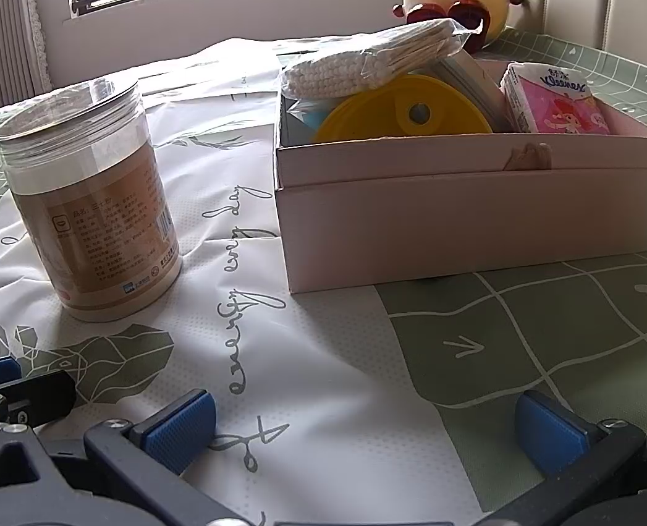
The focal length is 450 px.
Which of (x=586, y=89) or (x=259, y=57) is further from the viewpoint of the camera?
(x=259, y=57)

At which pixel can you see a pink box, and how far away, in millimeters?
[469, 202], 191 millimeters

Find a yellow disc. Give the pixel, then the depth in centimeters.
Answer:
[406,110], 24.2 centimeters

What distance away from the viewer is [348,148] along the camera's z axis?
17.7cm

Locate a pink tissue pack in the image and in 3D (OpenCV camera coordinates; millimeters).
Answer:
(553, 100), at (138, -101, 245)

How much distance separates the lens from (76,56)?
72.22 inches

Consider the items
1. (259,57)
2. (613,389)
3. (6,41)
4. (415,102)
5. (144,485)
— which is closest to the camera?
(144,485)

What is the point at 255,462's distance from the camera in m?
0.133

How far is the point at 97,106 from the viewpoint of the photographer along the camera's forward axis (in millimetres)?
169

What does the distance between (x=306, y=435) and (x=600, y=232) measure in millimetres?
170

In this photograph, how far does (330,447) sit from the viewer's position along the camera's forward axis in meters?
0.134

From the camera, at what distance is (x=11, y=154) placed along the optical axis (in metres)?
0.164

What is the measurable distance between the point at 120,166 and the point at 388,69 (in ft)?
0.448

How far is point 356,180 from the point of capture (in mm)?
183

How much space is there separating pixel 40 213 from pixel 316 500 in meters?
0.164

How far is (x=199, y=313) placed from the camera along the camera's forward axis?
19.8 centimetres

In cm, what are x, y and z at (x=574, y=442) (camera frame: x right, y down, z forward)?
(5.4, 3.9, 8.4)

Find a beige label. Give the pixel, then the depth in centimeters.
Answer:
(96, 202), 18.4 centimeters

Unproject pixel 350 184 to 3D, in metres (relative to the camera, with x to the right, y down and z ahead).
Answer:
(0.010, -0.031, 0.183)

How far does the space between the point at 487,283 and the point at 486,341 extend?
0.129 feet

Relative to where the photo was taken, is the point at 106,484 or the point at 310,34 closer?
the point at 106,484
